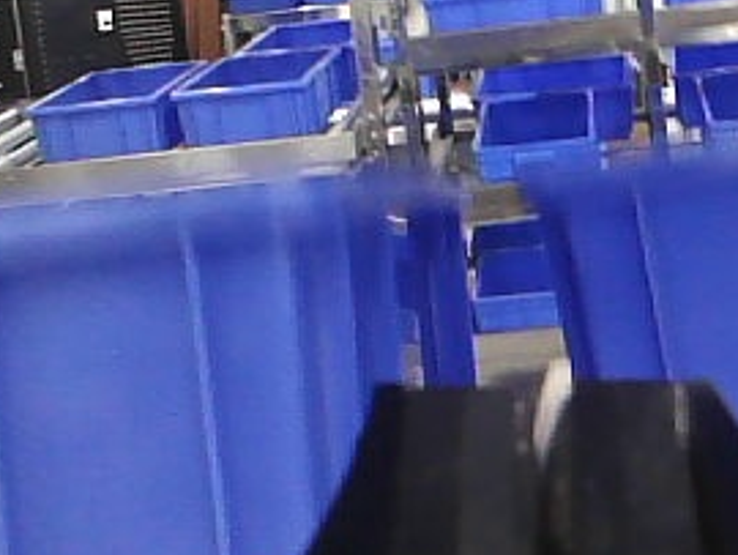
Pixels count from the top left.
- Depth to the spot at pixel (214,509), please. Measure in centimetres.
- 45.3cm.
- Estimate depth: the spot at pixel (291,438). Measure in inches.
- 17.7in.
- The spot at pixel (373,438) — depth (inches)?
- 4.4in.
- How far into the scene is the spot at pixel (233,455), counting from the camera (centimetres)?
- 45.0cm.
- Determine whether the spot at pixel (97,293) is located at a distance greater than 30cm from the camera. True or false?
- True.
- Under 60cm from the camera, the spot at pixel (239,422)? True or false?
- True.
